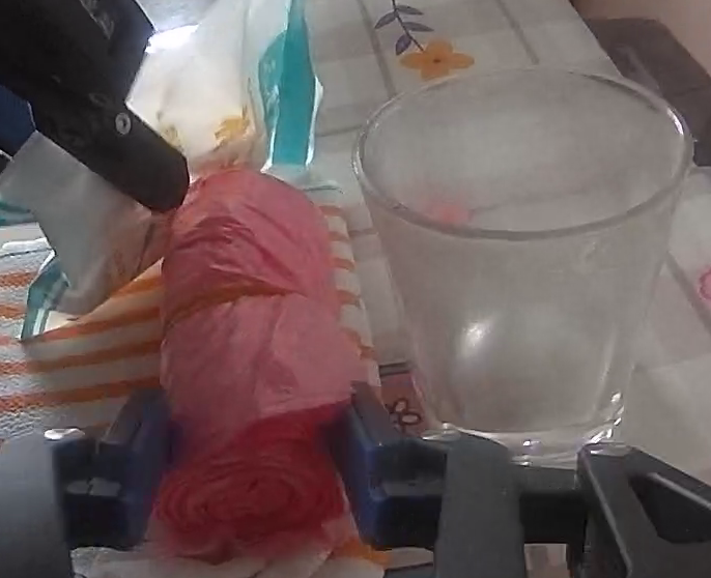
How far into the scene is the spot at pixel (273, 218), counting from the camera? 20.0 cm
Along the viewing direction, how far away is the spot at pixel (582, 113)? 18.0 cm
checking depth order, the spot at pixel (688, 73) or the spot at pixel (95, 573) nearer the camera? the spot at pixel (95, 573)
Next, the distance between the spot at pixel (577, 257) and the spot at pixel (582, 113). 5.4 cm
What's the camera's distance to the spot at pixel (577, 257)? 14.2 cm
What is the true 3D distance from the spot at pixel (115, 193) to the spot at pixel (280, 46)? 6.2 cm
Camera distance of the spot at pixel (115, 193)? 18.0 cm
Need depth of the spot at pixel (280, 46) from the camera. 20.3 cm
